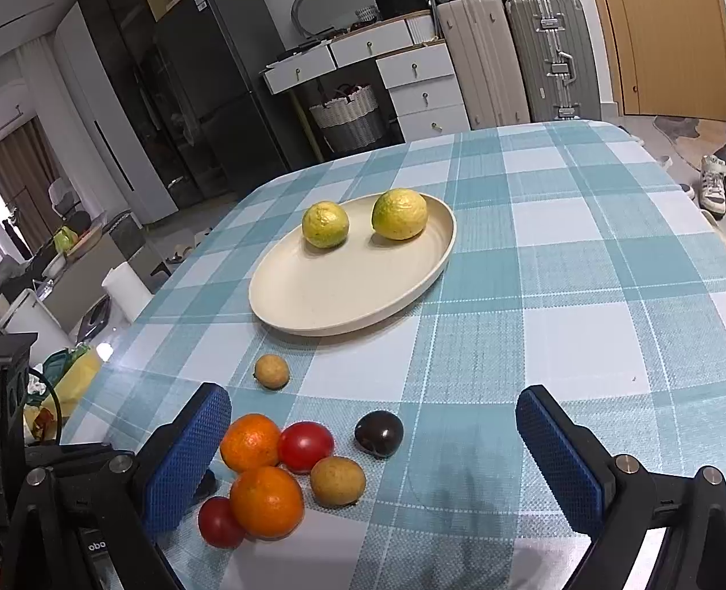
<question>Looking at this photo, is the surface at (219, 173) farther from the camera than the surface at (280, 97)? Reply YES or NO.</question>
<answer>YES</answer>
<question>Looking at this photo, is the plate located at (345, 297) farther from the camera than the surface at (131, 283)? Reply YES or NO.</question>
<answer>NO</answer>
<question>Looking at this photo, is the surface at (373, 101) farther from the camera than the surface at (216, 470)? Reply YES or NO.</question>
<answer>YES</answer>
